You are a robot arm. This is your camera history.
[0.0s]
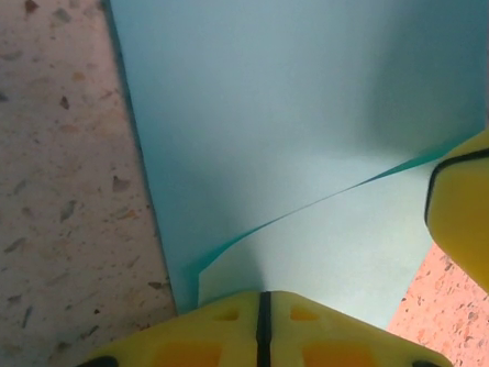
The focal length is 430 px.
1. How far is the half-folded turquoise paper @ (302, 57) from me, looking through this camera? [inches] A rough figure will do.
roughly 3 in
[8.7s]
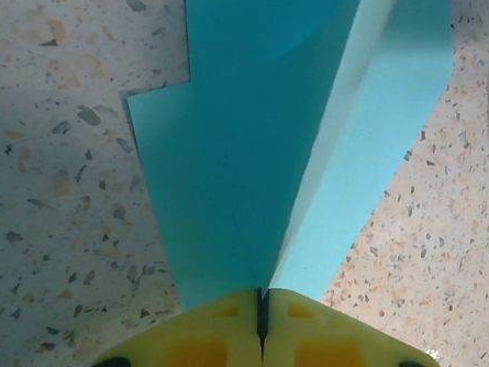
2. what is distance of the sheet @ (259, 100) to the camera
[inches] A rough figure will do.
roughly 4 in
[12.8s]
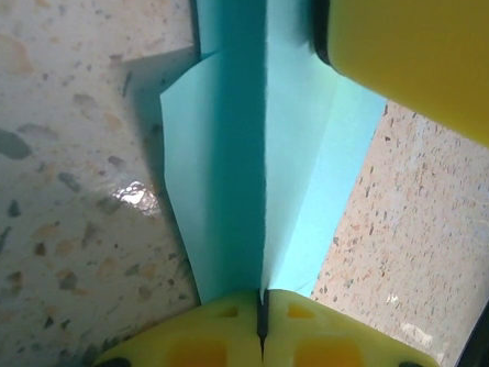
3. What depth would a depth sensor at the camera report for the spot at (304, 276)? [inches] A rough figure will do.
roughly 4 in
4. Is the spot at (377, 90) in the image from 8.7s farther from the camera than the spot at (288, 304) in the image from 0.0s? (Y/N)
Y
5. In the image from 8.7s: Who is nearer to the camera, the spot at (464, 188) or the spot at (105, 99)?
the spot at (105, 99)
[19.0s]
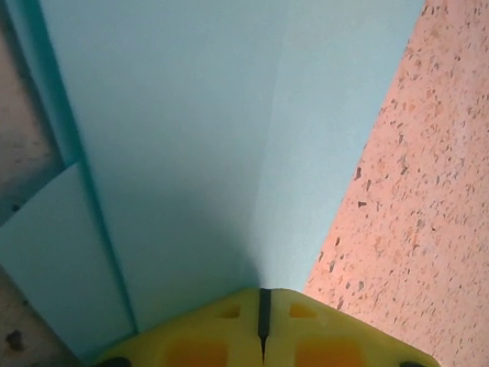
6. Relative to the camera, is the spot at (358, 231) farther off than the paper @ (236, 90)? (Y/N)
Y
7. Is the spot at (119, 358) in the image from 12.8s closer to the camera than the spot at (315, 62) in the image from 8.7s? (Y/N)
Y
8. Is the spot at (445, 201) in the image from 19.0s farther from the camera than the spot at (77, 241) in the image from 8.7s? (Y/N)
Y
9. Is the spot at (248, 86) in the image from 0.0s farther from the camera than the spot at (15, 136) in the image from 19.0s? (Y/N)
Y
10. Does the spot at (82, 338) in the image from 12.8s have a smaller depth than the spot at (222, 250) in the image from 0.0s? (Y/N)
Y
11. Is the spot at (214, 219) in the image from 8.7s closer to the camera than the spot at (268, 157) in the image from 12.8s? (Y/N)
N
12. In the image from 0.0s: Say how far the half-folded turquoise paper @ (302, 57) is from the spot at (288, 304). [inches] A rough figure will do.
roughly 2 in
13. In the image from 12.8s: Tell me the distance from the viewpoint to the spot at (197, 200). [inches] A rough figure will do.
roughly 3 in
